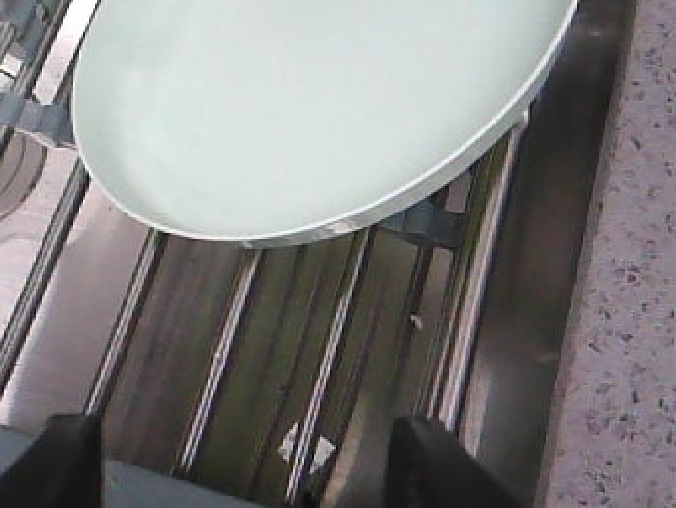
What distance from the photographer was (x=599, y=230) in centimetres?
26.9

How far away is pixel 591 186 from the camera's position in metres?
0.28

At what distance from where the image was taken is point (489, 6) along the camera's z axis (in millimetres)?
313

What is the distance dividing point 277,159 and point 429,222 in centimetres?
5.6

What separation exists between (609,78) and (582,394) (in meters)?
0.10

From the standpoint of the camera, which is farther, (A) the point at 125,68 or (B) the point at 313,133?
(A) the point at 125,68

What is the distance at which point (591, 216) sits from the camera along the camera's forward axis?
0.901 feet

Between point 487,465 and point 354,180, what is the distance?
96 millimetres

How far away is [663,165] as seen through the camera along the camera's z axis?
0.28 meters

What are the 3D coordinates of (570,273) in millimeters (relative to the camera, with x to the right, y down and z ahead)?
(62, 5, 271)

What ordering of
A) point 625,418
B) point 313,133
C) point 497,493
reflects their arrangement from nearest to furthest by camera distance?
1. point 497,493
2. point 625,418
3. point 313,133

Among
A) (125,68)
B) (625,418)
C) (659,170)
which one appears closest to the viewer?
(625,418)

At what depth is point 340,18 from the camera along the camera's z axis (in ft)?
1.12

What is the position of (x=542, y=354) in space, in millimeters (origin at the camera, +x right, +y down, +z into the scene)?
(53, 26, 262)

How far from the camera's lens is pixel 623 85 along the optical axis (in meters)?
0.29

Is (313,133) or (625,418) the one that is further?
(313,133)

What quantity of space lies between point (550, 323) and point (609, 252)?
25 millimetres

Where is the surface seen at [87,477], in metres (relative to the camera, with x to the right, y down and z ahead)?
(-0.027, 0.024, 0.103)

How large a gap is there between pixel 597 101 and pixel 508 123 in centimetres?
3.7

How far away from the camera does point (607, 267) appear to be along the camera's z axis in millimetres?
265

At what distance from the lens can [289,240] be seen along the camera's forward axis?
11.29 inches

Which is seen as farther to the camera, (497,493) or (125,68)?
(125,68)

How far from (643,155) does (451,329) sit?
0.07 m
